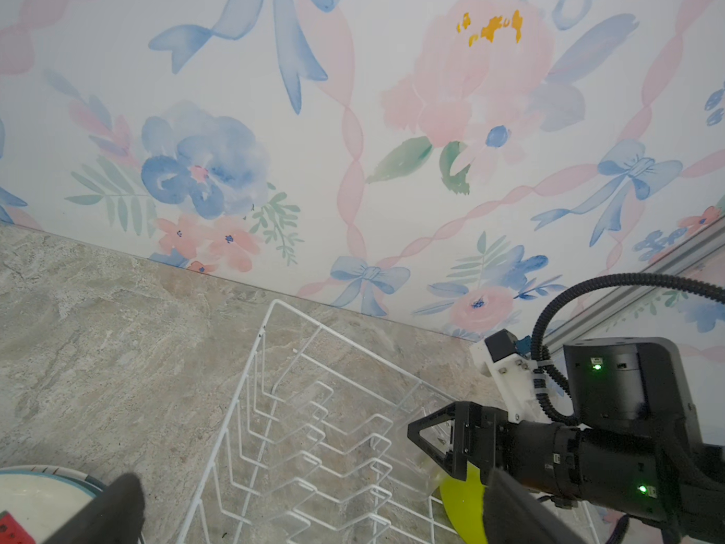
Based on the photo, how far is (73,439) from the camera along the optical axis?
11.16 inches

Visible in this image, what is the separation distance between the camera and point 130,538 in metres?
0.075

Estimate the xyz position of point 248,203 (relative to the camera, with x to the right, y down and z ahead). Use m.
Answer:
(-0.157, -0.086, 0.459)

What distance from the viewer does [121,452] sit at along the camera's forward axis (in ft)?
0.984

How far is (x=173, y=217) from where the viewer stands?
0.443m

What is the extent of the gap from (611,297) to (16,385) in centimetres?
95.8

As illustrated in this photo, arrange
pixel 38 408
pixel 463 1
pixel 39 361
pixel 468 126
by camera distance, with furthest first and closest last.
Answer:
pixel 468 126 → pixel 463 1 → pixel 39 361 → pixel 38 408

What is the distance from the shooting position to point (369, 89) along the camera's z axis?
1.333 ft

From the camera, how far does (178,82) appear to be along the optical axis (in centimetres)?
34.8

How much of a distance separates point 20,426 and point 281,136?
0.377 metres

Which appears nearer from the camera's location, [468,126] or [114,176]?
[114,176]

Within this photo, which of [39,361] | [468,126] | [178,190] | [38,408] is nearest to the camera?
[38,408]

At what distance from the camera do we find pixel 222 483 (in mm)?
336

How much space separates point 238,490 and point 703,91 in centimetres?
71.4

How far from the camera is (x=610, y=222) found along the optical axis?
64.9 centimetres

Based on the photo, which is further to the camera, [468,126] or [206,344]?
[468,126]

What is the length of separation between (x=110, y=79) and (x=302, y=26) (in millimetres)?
199

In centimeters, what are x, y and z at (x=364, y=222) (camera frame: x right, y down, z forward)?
(-0.2, -6.8, 52.9)

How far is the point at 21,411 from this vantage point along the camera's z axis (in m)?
0.273

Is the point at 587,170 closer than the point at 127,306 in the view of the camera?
No

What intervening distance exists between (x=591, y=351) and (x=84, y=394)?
1.510 feet

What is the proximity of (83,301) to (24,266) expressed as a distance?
0.242ft

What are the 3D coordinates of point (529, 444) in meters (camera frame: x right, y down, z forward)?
(0.147, 0.147, 0.335)
